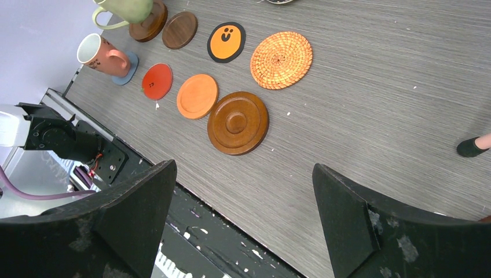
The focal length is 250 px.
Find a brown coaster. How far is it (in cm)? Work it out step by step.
Position in the image: (239, 118)
Opposite edges: (215, 146), (261, 101)
Size in pixels = √((261 - 215)² + (146 - 101)²) = 64 px
True size ≈ 10.7 cm
Distance = focal length × true size / size in pixels = 250 × 10.7 / 64 = 41.8 cm
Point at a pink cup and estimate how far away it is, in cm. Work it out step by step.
Position in the image: (98, 54)
Opposite edges: (97, 70), (111, 44)
Size in pixels = √((111 - 97)² + (70 - 44)²) = 30 px
True size ≈ 6.2 cm
Distance = focal length × true size / size in pixels = 250 × 6.2 / 30 = 51.7 cm
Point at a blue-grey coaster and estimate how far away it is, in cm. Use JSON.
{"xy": [120, 80], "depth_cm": 57.7}
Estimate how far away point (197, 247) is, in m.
0.398
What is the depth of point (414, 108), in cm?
32.4
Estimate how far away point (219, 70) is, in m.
0.470
